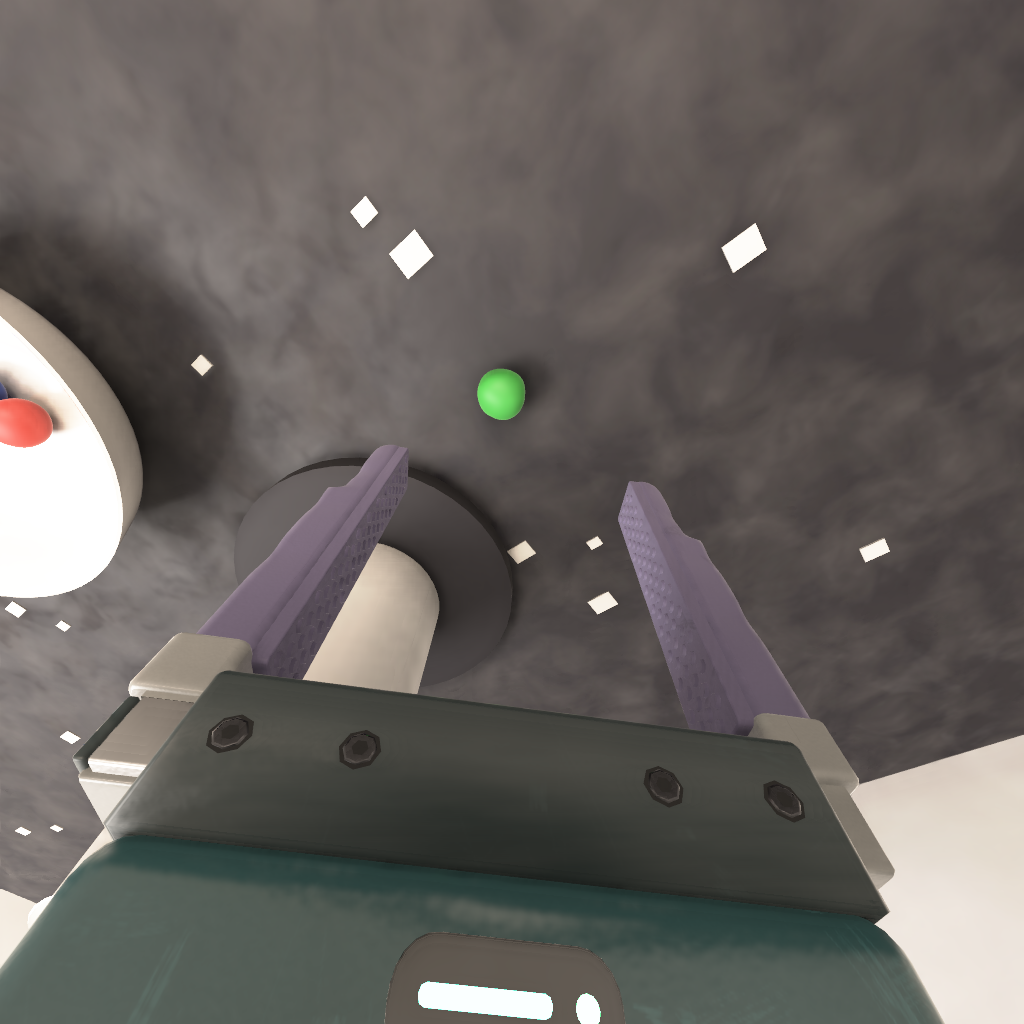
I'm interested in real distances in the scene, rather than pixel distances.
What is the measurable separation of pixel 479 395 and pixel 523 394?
0.074 ft

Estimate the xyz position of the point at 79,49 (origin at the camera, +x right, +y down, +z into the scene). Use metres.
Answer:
(-0.182, -0.195, 0.189)

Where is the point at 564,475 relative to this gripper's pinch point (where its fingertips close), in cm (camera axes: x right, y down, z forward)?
(3.0, -1.2, 10.5)

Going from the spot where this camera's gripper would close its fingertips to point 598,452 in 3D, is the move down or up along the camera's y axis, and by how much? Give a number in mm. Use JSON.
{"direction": "up", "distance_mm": 25}

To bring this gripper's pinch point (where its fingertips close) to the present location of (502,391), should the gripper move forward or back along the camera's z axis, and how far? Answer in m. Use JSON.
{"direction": "forward", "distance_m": 0.057}

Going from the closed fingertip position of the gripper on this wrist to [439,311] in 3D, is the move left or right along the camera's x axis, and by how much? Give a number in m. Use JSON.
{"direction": "left", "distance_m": 0.039}

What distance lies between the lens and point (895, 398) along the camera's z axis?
0.796ft

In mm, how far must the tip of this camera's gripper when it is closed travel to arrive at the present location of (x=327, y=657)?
117

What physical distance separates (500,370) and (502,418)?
0.080 feet

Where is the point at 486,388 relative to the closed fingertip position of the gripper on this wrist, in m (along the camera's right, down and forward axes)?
(-0.015, -0.052, 0.059)

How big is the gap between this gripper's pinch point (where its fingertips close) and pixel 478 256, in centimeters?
12.7

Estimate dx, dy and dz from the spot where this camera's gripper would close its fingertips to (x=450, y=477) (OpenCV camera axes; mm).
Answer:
(-40, -11, 109)

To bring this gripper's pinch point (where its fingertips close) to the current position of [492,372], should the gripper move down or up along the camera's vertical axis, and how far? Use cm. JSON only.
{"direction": "up", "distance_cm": 6.2}

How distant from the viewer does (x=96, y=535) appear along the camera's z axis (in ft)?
0.927

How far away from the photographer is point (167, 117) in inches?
7.84

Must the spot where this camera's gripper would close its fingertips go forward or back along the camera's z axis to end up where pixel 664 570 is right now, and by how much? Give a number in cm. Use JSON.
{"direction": "back", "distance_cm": 4.8}

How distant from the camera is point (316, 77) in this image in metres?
0.190

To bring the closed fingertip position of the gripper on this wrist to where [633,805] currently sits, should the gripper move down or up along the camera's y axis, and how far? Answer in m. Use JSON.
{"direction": "down", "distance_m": 0.044}

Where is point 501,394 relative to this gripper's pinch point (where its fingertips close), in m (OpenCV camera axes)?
(-0.007, -0.049, 0.057)

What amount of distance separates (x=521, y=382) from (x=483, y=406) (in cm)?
2.3
